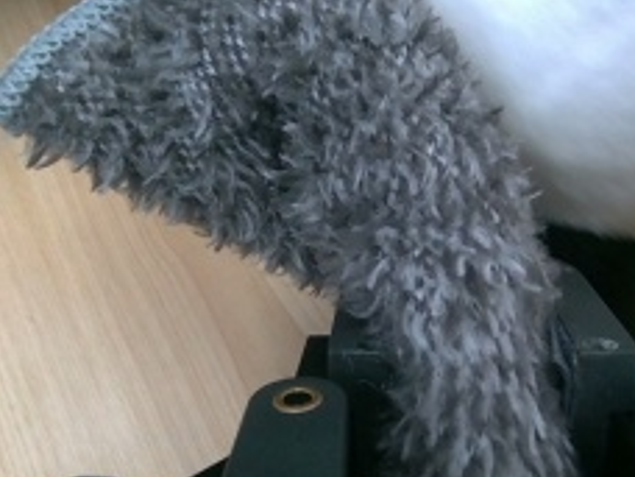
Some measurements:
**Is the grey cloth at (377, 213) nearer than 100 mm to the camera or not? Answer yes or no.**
yes

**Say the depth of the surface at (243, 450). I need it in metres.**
Estimated at 0.064 m.

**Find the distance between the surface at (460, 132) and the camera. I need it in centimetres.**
About 8.4 cm.

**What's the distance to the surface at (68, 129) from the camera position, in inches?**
Its depth is about 3.9 in.

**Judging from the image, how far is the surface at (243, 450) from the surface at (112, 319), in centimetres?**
Just about 15.7 cm.

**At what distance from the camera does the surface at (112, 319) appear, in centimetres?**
It's roughly 21.0 cm from the lens.

